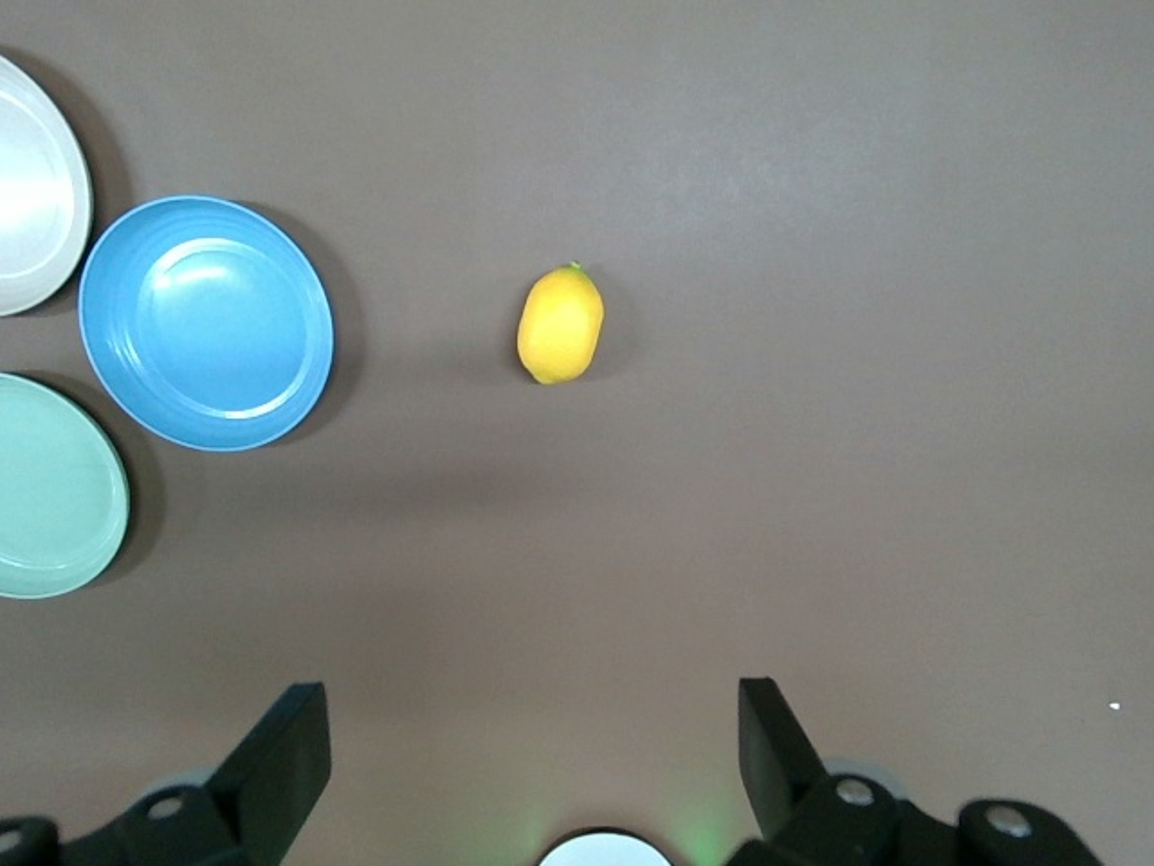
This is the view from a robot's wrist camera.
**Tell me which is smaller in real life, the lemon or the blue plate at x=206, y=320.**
the lemon

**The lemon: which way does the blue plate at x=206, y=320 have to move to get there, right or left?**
right

